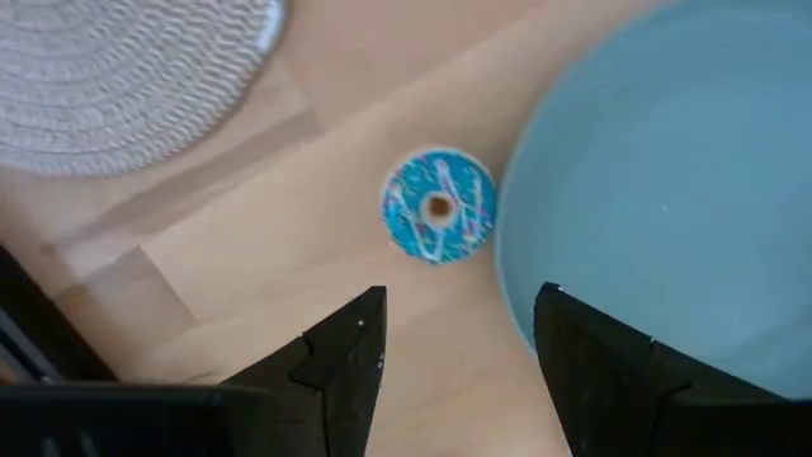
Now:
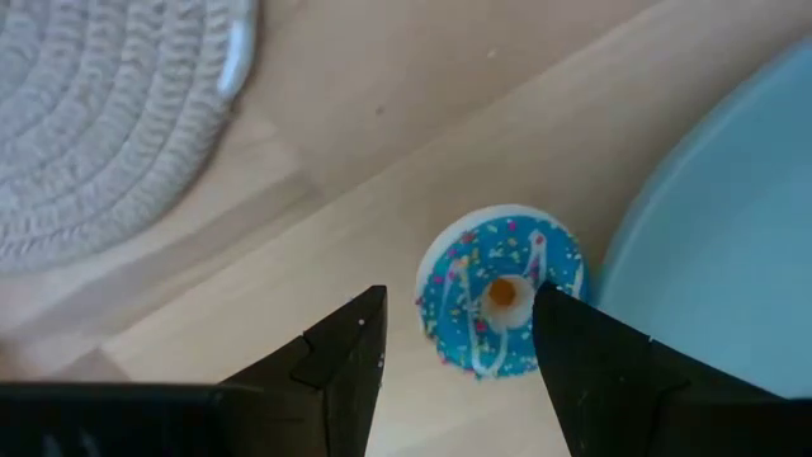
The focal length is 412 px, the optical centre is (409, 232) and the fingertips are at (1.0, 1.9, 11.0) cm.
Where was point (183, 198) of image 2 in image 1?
[224, 123]
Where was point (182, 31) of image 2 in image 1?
[236, 5]
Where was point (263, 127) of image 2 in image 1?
[284, 76]
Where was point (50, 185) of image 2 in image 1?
[129, 109]
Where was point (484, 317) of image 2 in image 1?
[423, 223]
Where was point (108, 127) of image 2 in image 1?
[177, 69]
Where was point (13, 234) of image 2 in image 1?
[96, 145]
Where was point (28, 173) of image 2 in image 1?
[114, 100]
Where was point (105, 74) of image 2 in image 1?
[180, 31]
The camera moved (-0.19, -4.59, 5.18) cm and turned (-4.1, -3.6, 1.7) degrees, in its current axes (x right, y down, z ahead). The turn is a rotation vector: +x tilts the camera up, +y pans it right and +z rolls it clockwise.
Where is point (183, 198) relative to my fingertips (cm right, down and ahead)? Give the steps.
Match in image 1: (224, 123)
Lens distortion: small
Corrected for the turn = (224, 123) rotated by (4.1, 3.6, -1.7) degrees = (247, 99)
Disparity in y = 99 - 198 = -99 px
Pixels from centre = 99 - 232 = -133 px
Depth = (focal length * move down - pixels from centre * move ahead) / disparity = (412 * (-4.59) - (-133) * 5.18) / (-99) = (-1891.08 - (-688.94)) / (-99) = -1202.14 / (-99) = 12.1 cm
Right of the camera = (x - centre x) * depth / focal length = (183 - 409) * 12.1 / 412 = -6.6 cm
Down from the camera = (y - centre y) * depth / focal length = (198 - 232) * 12.1 / 412 = -1.0 cm
From the fingertips = (right, down, depth) - fingertips = (-6.6, -1.0, 12.1) - (1.0, 1.9, 11.0) = (-7.6, -2.9, 1.1) cm
If I closed now, would that point be between the fingertips? no
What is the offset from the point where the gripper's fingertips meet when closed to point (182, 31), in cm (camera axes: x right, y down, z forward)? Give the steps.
Match in image 1: (236, 5)
Lens distortion: small
Corrected for the turn = (236, 5) rotated by (4.1, 3.6, -1.7) degrees = (252, -24)
Disparity in x = 252 - 182 = 70 px
Pixels from centre = 252 - 409 = -157 px
Depth = (focal length * move right - pixels from centre * move ahead) / disparity = (412 * (-0.19) - (-157) * 5.18) / 70 = (-78.28 - (-813.26)) / 70 = 734.98 / 70 = 10.5 cm
Right of the camera = (x - centre x) * depth / focal length = (182 - 409) * 10.5 / 412 = -5.8 cm
Down from the camera = (y - centre y) * depth / focal length = (31 - 232) * 10.5 / 412 = -5.1 cm
From the fingertips = (right, down, depth) - fingertips = (-5.8, -5.1, 10.5) - (1.0, 1.9, 11.0) = (-6.8, -7.0, -0.5) cm
If I closed now, would that point be between the fingertips? no
